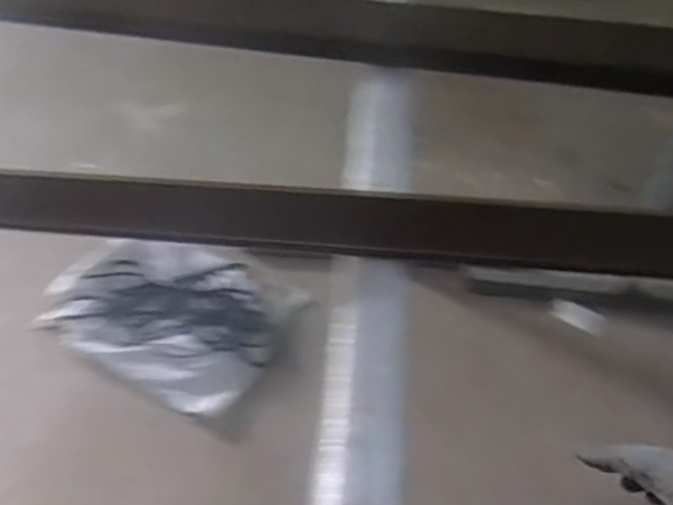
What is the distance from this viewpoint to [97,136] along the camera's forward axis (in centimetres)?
199.9

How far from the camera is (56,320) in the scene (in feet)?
5.50

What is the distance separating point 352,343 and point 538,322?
1226 mm

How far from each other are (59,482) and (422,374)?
2.696 feet

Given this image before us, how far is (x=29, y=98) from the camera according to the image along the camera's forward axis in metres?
2.03

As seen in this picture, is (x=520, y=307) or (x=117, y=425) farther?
(x=520, y=307)

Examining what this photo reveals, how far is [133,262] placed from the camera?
1.77 metres

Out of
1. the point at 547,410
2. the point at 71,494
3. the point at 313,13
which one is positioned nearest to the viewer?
the point at 313,13

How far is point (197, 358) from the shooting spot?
5.175 feet

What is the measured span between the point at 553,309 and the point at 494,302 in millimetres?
153

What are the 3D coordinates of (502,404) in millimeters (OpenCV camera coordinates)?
(419, 387, 1674)

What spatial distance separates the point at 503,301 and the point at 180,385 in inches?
33.41

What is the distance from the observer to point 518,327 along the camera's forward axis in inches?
66.23

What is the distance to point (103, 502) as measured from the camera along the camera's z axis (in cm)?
137.4

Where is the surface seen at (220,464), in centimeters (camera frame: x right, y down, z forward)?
(-26.3, 47.9, 144.7)

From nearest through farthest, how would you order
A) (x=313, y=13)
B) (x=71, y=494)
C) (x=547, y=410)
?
(x=313, y=13) < (x=71, y=494) < (x=547, y=410)

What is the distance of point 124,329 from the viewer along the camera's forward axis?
66.01 inches

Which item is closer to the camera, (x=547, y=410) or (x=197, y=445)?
(x=197, y=445)

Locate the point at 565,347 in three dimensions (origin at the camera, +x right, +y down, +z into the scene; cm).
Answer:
(57.5, 24.2, 168.1)

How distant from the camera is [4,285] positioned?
1780 millimetres

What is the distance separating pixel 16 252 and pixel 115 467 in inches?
28.80

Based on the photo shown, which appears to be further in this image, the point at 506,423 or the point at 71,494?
the point at 506,423

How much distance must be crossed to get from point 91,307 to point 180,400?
1.307 feet
